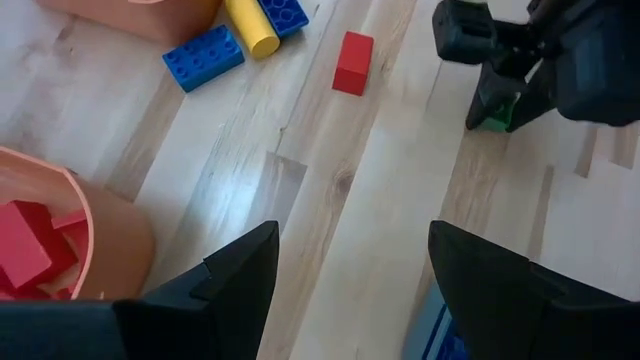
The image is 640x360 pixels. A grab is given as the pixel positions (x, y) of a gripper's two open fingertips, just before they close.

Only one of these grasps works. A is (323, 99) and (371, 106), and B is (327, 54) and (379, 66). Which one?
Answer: B

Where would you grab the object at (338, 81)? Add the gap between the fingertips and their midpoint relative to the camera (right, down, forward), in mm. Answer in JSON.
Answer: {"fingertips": [[328, 55], [378, 66]], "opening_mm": 50, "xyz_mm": [30, -119, 315]}

